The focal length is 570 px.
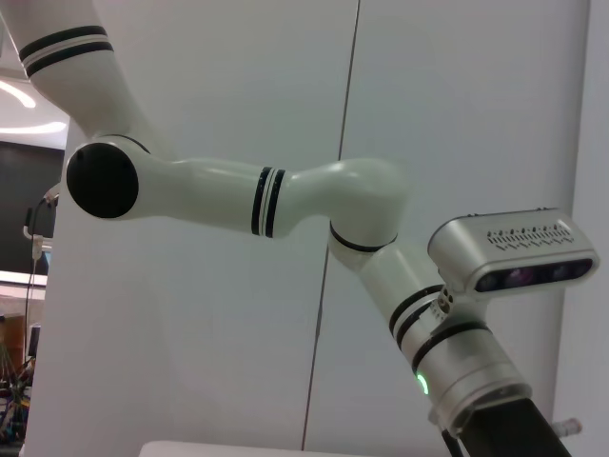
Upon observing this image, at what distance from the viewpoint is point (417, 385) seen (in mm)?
845

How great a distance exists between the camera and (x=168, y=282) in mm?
804

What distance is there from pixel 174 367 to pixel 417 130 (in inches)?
19.05

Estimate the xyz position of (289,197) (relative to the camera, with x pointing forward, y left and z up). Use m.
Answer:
(0.425, 0.016, 0.024)

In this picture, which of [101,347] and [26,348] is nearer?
[101,347]

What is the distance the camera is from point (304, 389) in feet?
2.71

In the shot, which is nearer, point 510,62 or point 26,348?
point 510,62

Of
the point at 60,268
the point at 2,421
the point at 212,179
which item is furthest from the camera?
the point at 2,421

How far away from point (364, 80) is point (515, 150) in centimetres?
25.0

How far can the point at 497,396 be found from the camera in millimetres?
367

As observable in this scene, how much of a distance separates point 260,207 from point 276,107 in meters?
0.42

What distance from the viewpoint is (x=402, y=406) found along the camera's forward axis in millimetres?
844

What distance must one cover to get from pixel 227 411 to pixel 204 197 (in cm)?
48.7

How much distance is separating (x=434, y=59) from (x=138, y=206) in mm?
579

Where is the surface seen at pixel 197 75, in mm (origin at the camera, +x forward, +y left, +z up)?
(802, 157, 214)

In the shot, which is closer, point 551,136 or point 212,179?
point 212,179

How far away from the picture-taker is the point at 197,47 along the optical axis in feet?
2.63

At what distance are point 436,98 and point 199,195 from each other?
0.53 m

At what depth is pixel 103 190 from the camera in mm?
398

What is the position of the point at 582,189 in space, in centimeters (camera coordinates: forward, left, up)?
(86.2, -40.3, 5.9)

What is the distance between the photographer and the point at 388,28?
83.3 centimetres

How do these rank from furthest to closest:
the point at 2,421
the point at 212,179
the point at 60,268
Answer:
1. the point at 2,421
2. the point at 60,268
3. the point at 212,179

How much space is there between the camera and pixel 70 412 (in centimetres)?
78.6
